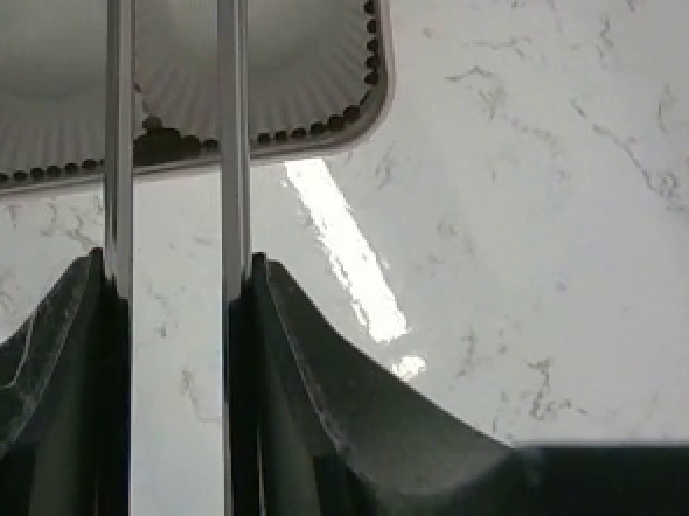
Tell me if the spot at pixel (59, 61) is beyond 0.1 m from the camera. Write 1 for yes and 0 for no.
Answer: 1
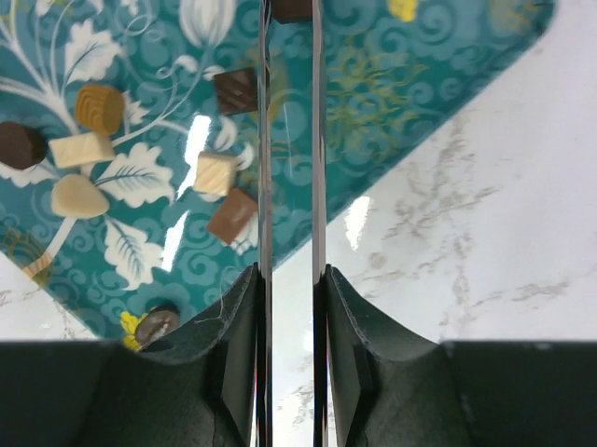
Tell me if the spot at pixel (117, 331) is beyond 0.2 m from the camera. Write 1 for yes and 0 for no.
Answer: 1
